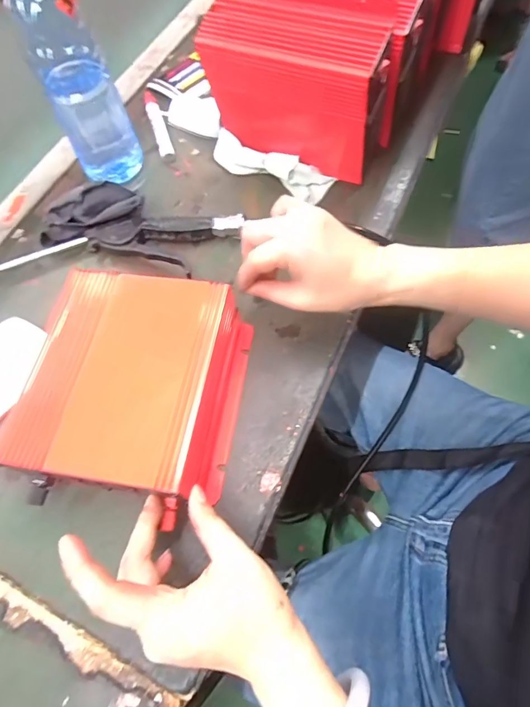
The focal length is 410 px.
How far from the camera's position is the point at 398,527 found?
46.6 centimetres

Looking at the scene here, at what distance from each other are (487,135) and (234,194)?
483mm

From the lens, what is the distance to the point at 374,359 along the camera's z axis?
2.098ft

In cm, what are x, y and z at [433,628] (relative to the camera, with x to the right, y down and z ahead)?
(14.6, 23.7, 35.8)

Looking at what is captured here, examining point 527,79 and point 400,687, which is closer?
point 400,687

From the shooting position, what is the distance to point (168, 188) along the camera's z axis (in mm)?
492

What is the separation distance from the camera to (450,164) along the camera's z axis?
147.6cm

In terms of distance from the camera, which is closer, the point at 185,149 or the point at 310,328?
the point at 310,328

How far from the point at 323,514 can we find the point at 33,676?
76.5cm

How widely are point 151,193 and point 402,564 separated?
50.0 cm

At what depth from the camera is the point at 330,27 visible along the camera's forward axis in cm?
35.2

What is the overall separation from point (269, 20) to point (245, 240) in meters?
0.21

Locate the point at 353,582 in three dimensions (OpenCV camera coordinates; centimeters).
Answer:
(9.7, 25.1, 45.4)

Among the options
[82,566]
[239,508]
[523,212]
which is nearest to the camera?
[82,566]

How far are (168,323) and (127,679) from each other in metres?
0.26

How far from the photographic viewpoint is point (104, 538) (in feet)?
1.05

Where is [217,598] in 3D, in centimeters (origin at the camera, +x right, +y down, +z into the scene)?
(-2.9, 14.9, 25.2)

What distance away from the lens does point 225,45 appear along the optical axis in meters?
0.37

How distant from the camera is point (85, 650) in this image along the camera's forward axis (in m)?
0.29

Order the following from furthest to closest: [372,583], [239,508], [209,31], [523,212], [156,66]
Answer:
[523,212] → [156,66] → [372,583] → [209,31] → [239,508]

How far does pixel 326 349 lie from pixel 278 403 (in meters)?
0.07

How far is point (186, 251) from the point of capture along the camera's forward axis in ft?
1.46

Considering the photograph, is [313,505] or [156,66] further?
[313,505]
